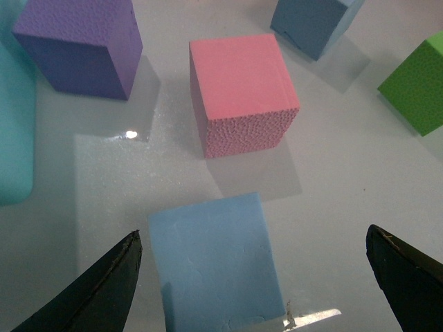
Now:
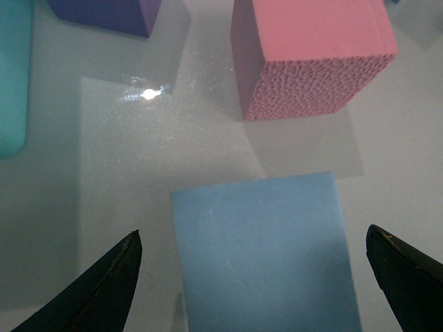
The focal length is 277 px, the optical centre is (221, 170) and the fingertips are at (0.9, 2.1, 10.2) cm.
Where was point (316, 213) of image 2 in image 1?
[247, 221]
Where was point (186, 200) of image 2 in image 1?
[158, 219]
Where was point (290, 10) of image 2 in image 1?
[224, 83]
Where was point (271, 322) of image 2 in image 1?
[219, 296]
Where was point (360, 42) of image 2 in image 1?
[273, 101]
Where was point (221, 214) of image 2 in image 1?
[182, 226]
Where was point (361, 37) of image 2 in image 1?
[274, 98]
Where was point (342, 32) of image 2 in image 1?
[261, 95]
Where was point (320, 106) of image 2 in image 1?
[261, 144]
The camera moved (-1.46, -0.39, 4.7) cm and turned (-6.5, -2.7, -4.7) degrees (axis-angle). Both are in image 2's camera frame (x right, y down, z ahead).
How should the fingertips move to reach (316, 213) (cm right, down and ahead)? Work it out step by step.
In image 1: (247, 221)
Lens distortion: small
With the camera's turn undone = (247, 221) rotated by (6.5, 2.7, 4.7) degrees = (257, 192)
Disparity in x = 257 - 316 = -59 px
Pixels from centre = 257 - 221 = 36 px
Depth = (focal length * move right - pixels from centre * move ahead) / disparity = (277 * (-1.46) - 36 * 4.7) / (-59) = (-404.42 - 169.2) / (-59) = -573.62 / (-59) = 9.7 cm
Right of the camera = (x - centre x) * depth / focal length = (316 - 221) * 9.7 / 277 = 3.3 cm
Down from the camera = (y - centre y) * depth / focal length = (213 - 170) * 9.7 / 277 = 1.5 cm
From the fingertips = (right, down, depth) - fingertips = (3.3, 1.5, 9.7) - (0.9, 2.1, 10.2) = (2.4, -0.6, -0.5) cm
Between the fingers? maybe
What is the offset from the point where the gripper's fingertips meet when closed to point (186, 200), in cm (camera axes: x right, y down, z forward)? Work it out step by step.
In image 1: (158, 219)
Lens distortion: small
With the camera's turn undone = (158, 219) rotated by (6.5, 2.7, 4.7) degrees = (170, 182)
Disparity in y = 182 - 200 = -18 px
Pixels from centre = 182 - 170 = 12 px
Depth = (focal length * move down - pixels from centre * move ahead) / disparity = (277 * (-0.39) - 12 * 4.7) / (-18) = (-108.03 - 56.4) / (-18) = -164.43 / (-18) = 9.1 cm
Right of the camera = (x - centre x) * depth / focal length = (186 - 221) * 9.1 / 277 = -1.1 cm
Down from the camera = (y - centre y) * depth / focal length = (200 - 170) * 9.1 / 277 = 1.0 cm
From the fingertips = (right, down, depth) - fingertips = (-1.1, 1.0, 9.1) - (0.9, 2.1, 10.2) = (-2.0, -1.1, -1.1) cm
Between the fingers? maybe
